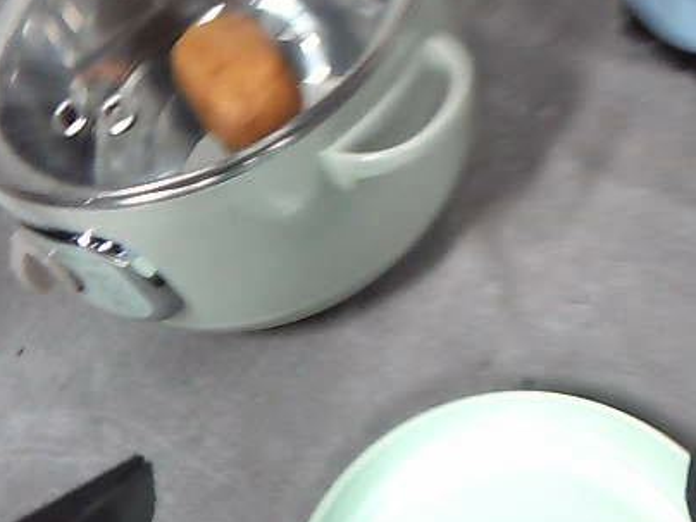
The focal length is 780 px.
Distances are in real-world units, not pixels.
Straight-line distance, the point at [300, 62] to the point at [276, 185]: seventeen centimetres.
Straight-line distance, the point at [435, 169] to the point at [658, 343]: fourteen centimetres.
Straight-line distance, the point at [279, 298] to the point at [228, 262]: four centimetres.
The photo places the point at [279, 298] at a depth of thirty-eight centimetres.
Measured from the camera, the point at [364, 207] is thirty-five centimetres away.
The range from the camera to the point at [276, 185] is thirty-two centimetres.
